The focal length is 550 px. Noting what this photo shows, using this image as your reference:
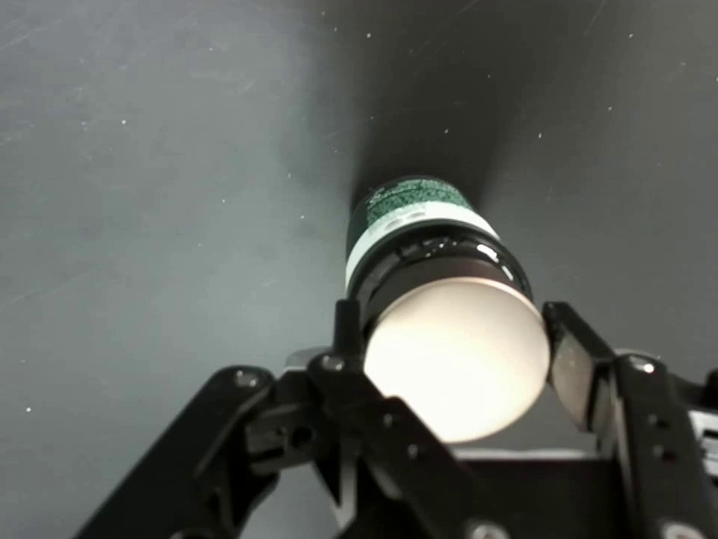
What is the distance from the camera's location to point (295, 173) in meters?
0.263

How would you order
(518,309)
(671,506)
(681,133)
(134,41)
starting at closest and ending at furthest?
(671,506), (518,309), (134,41), (681,133)

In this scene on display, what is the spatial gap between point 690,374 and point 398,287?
0.252m

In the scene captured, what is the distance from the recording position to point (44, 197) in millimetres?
264

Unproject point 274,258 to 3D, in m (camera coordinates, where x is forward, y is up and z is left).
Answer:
(0.280, 0.006, 0.043)

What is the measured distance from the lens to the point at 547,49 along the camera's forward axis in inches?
9.66

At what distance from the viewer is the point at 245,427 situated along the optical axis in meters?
0.103

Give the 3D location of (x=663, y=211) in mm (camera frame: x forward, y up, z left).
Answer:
(278, 29, -153)

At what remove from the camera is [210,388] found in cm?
11.2

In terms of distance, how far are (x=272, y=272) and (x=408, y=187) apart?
0.297ft

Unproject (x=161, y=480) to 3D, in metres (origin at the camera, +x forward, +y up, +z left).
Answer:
(0.087, -0.033, 0.031)

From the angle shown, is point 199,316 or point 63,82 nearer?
point 63,82

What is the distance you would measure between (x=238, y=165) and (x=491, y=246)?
5.45 inches

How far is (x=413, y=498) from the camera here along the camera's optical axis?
7.5cm

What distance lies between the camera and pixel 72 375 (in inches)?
11.95

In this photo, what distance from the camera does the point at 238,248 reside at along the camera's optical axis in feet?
0.909

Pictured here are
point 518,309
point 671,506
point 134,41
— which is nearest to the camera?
point 671,506

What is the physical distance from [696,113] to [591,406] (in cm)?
19.5

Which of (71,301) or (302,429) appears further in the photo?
(71,301)

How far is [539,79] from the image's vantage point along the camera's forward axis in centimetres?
25.0

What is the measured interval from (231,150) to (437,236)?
0.414 ft

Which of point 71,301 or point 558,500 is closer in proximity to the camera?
point 558,500

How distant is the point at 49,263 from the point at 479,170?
0.219 metres
